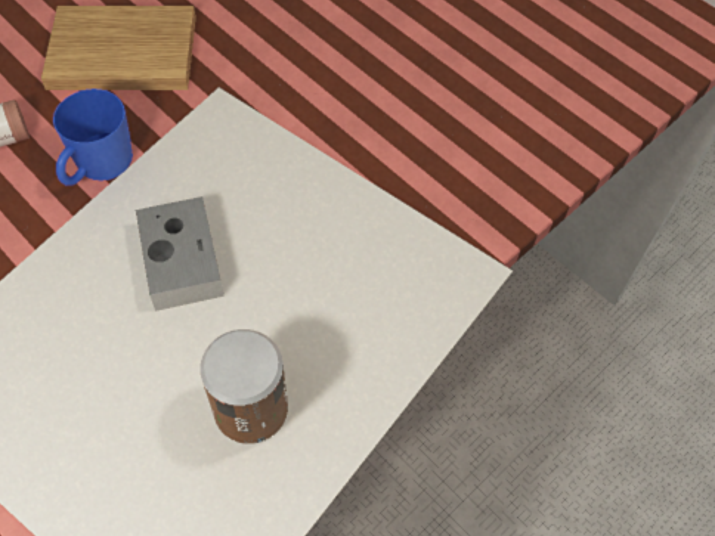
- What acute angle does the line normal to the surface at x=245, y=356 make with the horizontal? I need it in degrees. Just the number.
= 90
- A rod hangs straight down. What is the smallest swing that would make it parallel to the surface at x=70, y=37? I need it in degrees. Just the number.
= 90
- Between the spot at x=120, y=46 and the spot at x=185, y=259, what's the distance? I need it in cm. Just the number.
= 34.1
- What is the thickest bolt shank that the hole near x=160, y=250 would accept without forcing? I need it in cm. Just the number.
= 2.8
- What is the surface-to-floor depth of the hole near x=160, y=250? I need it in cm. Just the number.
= 2.8
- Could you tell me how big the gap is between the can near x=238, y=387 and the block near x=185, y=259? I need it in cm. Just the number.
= 9.7
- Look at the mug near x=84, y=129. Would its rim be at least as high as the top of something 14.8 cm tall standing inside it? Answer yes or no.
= no
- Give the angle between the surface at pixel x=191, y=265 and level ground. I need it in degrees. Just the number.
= 0
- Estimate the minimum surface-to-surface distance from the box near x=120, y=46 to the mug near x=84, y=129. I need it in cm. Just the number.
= 7.2
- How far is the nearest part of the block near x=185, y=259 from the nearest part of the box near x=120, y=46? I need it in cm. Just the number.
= 19.1
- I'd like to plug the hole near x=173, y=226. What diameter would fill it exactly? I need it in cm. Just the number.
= 2.1
